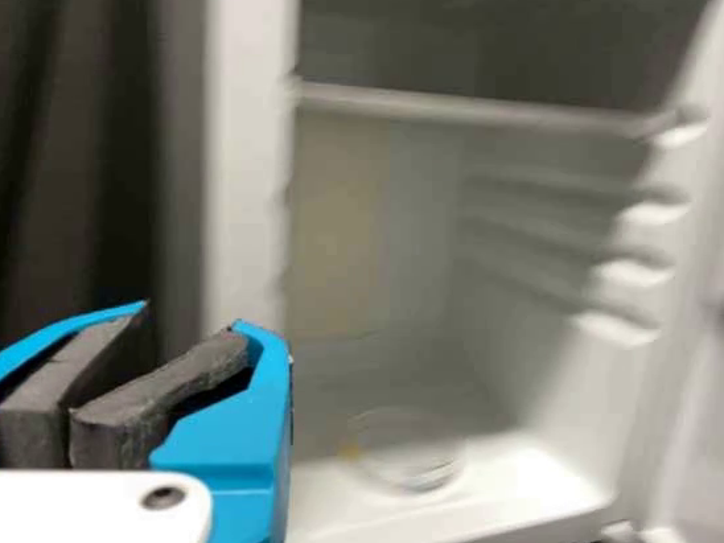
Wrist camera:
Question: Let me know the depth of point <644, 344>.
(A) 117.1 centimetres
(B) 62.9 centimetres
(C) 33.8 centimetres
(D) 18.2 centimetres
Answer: C

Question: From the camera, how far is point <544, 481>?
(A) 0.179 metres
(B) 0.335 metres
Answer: B

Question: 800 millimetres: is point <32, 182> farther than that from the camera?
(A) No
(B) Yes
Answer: A

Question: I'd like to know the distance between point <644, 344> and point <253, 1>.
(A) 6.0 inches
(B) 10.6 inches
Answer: B

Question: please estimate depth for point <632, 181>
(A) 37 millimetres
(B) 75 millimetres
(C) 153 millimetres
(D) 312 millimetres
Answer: D

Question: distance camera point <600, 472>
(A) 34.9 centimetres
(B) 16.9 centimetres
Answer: A

